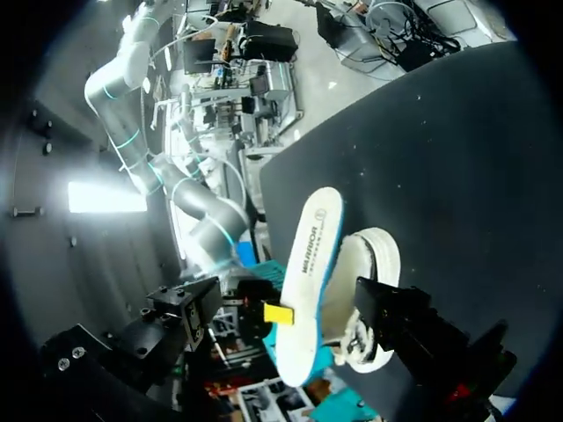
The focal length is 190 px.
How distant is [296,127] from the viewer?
186.2cm

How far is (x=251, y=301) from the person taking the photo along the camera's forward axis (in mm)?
256

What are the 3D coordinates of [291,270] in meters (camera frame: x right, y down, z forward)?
(0.005, 0.064, 0.214)

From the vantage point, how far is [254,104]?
2.055 meters

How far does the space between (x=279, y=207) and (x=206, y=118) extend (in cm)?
331.7

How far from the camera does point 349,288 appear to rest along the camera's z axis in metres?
0.236

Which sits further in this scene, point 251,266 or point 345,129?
point 251,266

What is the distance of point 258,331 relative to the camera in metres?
0.272

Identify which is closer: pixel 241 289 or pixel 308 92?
pixel 241 289

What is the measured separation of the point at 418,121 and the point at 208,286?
0.238 metres

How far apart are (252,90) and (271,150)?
2.755 feet

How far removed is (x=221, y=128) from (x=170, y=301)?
154.51 inches

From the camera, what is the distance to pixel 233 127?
3050 millimetres

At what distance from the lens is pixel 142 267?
307.0cm

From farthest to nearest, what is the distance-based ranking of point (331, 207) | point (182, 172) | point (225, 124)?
1. point (225, 124)
2. point (182, 172)
3. point (331, 207)

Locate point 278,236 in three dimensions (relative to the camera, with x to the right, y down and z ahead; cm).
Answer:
(-3.2, 7.0, 66.3)

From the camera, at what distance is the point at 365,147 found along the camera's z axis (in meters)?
0.228

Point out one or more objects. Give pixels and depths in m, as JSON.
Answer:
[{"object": "shoe", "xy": [371, 265], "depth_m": 0.199}, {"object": "insole", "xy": [310, 265], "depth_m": 0.190}]
